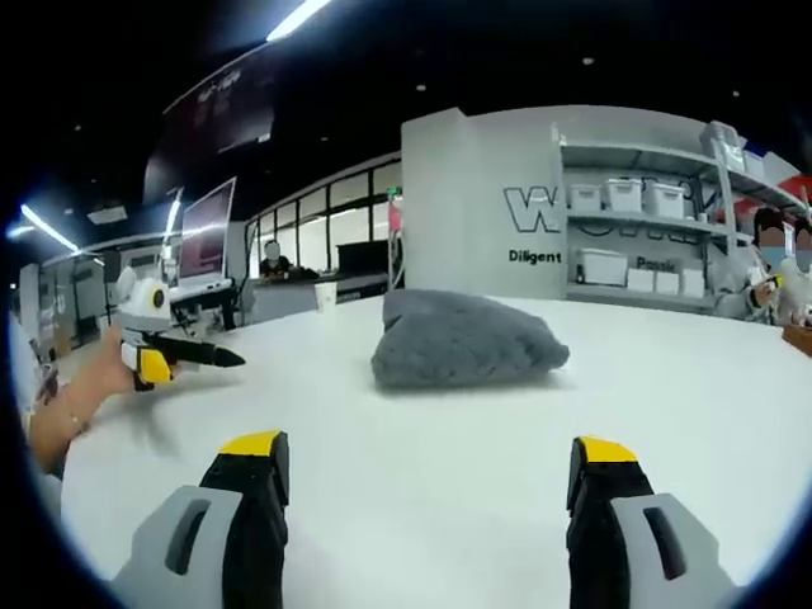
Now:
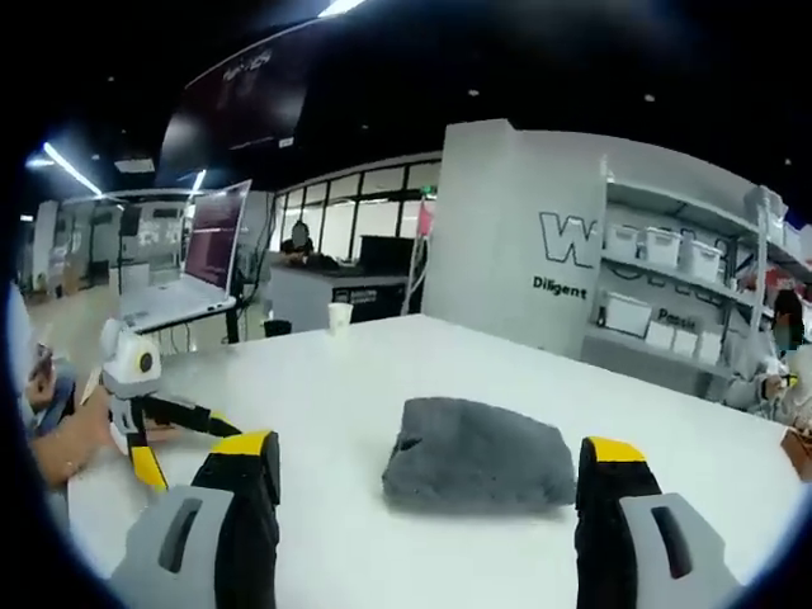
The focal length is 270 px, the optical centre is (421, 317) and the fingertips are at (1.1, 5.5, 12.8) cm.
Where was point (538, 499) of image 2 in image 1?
[521, 355]
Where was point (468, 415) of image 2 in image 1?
[442, 297]
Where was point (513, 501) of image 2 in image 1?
[499, 362]
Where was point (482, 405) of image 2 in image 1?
[457, 294]
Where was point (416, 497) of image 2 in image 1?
[406, 369]
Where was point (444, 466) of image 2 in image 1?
[427, 335]
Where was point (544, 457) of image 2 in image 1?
[521, 321]
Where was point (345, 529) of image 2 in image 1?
[339, 413]
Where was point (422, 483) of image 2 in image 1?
[409, 351]
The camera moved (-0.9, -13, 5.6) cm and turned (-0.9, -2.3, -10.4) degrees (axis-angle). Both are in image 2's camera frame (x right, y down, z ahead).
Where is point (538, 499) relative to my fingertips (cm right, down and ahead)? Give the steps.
In image 1: (521, 355)
Lens distortion: too large to triangulate
Depth ~ 21.2 cm
Right of the camera ~ 12.1 cm
Down from the camera ~ 18.9 cm
From the fingertips = (right, down, depth) - fingertips = (12.1, 18.9, 21.2) - (1.1, 5.5, 12.8) = (11.0, 13.4, 8.4) cm
Between the fingers? no
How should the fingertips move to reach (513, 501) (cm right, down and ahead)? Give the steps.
In image 1: (499, 362)
Lens distortion: too large to triangulate
Depth ~ 21.6 cm
Right of the camera ~ 9.4 cm
Down from the camera ~ 18.9 cm
From the fingertips = (right, down, depth) - fingertips = (9.4, 18.9, 21.6) - (1.1, 5.5, 12.8) = (8.3, 13.4, 8.8) cm
Between the fingers? no
